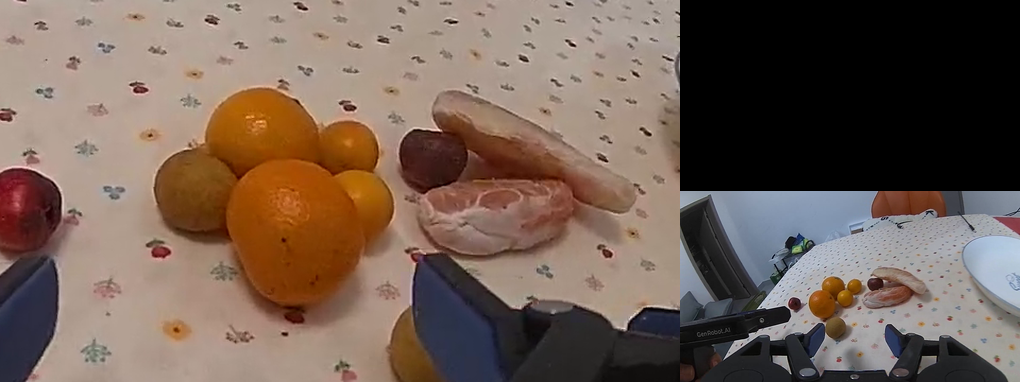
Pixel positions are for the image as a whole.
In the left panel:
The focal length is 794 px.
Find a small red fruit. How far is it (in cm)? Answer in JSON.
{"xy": [22, 208], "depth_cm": 21.3}
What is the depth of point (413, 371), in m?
0.206
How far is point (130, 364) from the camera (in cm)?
20.0
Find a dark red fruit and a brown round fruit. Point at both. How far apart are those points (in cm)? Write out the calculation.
Dark red fruit: pixel (431, 161), depth: about 28.9 cm
Brown round fruit: pixel (196, 190), depth: about 23.8 cm
Difference in the image plane: about 8.5 cm
Depth difference = 28.9 - 23.8 = 5.1 cm
Total distance = sqrt(difference in the image plane^2 + depth difference^2) = sqrt(8.5^2 + 5.1^2) = 9.9 cm
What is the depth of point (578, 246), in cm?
28.5
